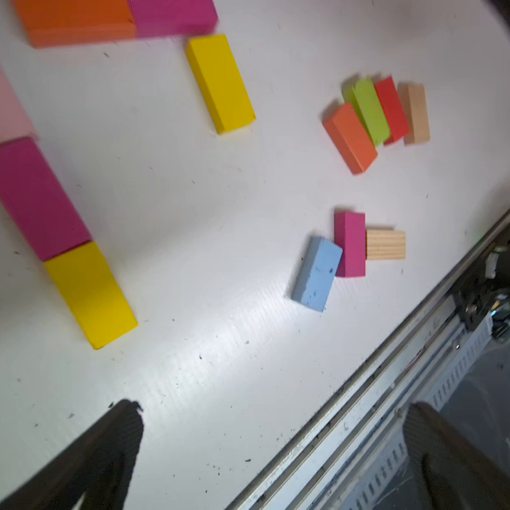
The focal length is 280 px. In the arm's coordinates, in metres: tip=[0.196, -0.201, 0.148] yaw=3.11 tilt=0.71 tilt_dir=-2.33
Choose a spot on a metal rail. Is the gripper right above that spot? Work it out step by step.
Metal rail: at (375, 397)
Spot straight below the gripper: (185, 333)
Offset right in the image ≈ 0.202 m
Offset up in the image ≈ -0.087 m
Image right, in the arm's axes = (cos(yaw), sin(yaw)) = (cos(3.11), sin(3.11)) = (-1.000, 0.032)
Image up, in the arm's axes = (-sin(yaw), cos(yaw)) = (-0.032, -1.000)
Move = offset right × image right + offset up × image up = 0.202 × (-1.000, 0.032) + (-0.087) × (-0.032, -1.000) = (-0.199, 0.093) m
Target = tip + move = (0.196, -0.201) + (-0.199, 0.093) = (-0.003, -0.108) m
Distance to move = √((-0.199)² + 0.093²) = 0.220 m
Lined up (within 0.02 m)? 0.220 ≥ 0.02, so no
